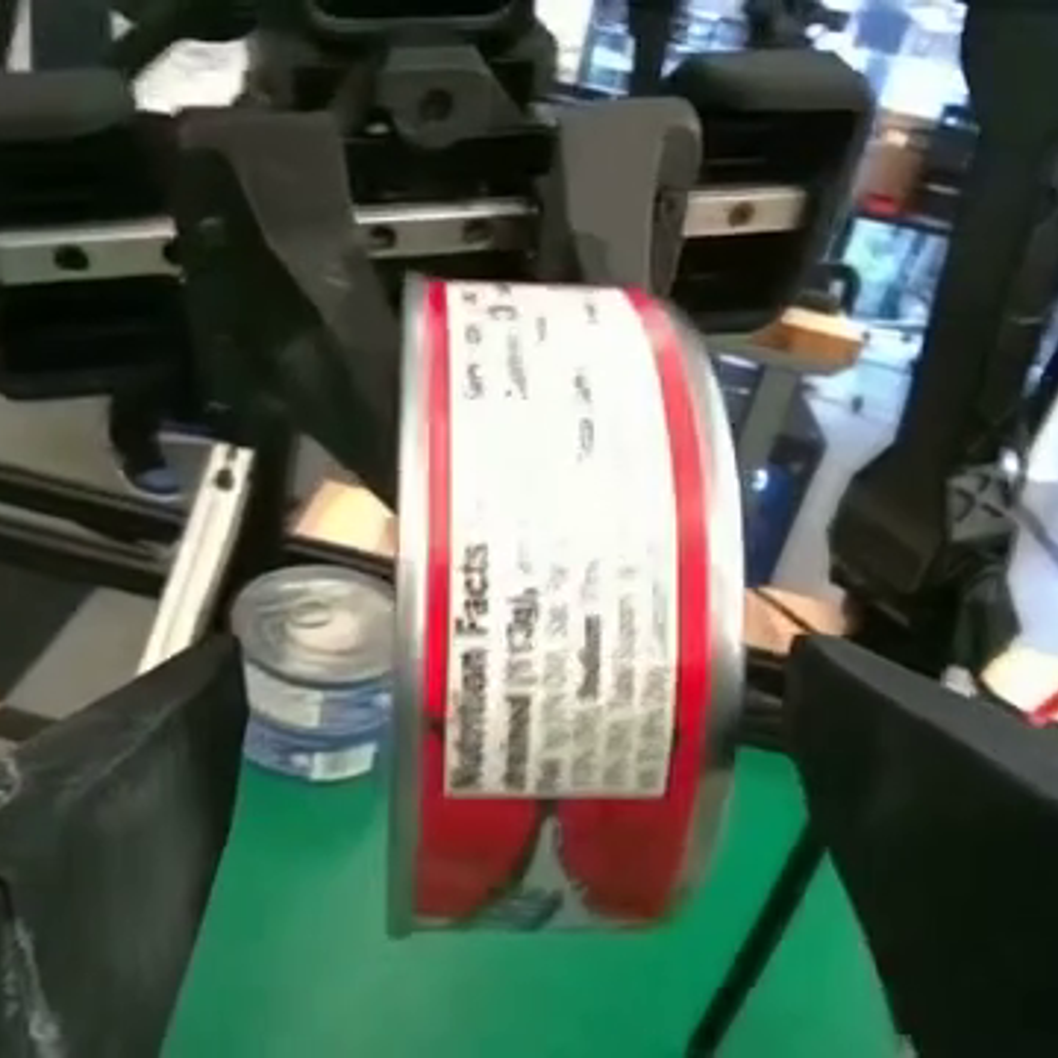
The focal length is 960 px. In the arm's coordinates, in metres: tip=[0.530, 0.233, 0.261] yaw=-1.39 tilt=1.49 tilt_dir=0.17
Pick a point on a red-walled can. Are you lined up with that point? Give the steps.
Red-walled can: at (565, 577)
Going straight down, the gripper lands at: (538, 685)
Gap right in the picture ≈ -0.001 m
Gap up in the picture ≈ -0.004 m
Picture right, in the arm's axes = (cos(yaw), sin(yaw)) = (cos(-1.39), sin(-1.39)) = (0.180, -0.984)
Picture up, in the arm's axes = (-sin(yaw), cos(yaw)) = (0.984, 0.180)
Move = gap right × picture right + gap up × picture up = -0.001 × (0.180, -0.984) + (-0.004) × (0.984, 0.180) = (-0.004, 0.000) m
Target = tip + move = (0.530, 0.233) + (-0.004, 0.000) = (0.526, 0.233) m
Distance to move = √((-0.004)² + 0.000²) = 0.004 m
Lined up (within 0.02 m)? 0.004 < 0.02, so yes
